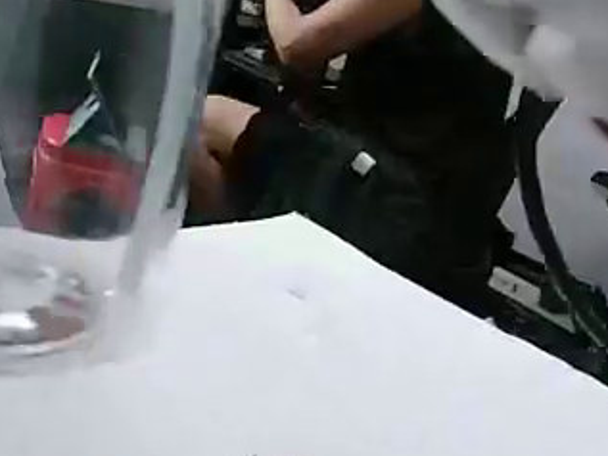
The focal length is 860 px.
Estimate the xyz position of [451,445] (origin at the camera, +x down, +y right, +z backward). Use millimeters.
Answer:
(130, 88, -507)

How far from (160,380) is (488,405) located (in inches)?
8.46

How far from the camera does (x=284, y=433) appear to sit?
1.590 feet

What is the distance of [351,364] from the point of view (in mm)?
574

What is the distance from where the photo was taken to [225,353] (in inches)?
21.85

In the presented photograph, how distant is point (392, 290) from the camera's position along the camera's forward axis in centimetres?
69.9

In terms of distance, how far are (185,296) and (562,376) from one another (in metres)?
0.280

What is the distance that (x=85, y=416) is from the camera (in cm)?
46.3

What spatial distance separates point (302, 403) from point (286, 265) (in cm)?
20.3

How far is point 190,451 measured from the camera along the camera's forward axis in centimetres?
45.5

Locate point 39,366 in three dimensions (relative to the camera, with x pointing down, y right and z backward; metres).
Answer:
(0.080, -0.152, -0.497)

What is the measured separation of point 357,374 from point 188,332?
0.115m

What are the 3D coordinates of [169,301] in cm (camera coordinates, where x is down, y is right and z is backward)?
(5.2, -9.4, -60.7)

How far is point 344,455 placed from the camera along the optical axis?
1.569ft

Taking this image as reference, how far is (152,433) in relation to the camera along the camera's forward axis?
1.520 ft

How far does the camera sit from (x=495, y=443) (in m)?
0.518
